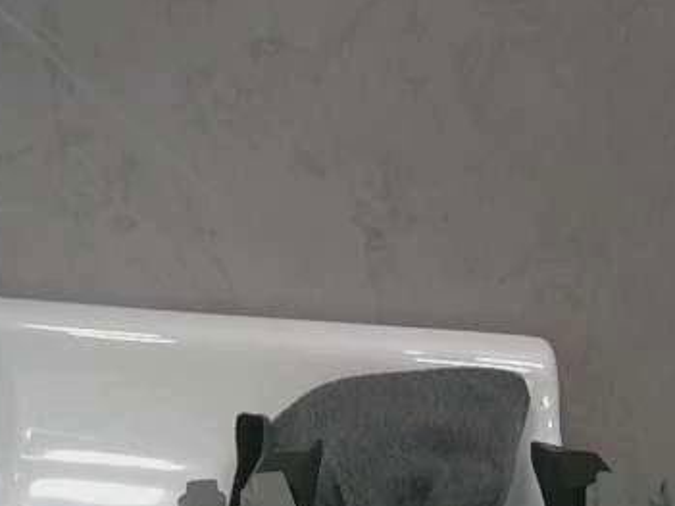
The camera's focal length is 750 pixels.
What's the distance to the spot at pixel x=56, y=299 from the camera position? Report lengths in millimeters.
about 320 millimeters
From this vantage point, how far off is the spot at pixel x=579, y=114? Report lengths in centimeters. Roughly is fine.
about 28 centimeters
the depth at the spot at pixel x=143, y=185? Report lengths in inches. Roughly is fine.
about 12 inches
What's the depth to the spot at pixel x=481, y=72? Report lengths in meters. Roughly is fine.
about 0.28 meters
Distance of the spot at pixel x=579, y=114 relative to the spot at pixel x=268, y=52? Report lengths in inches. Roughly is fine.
about 5 inches
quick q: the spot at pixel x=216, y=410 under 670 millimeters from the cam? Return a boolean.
true
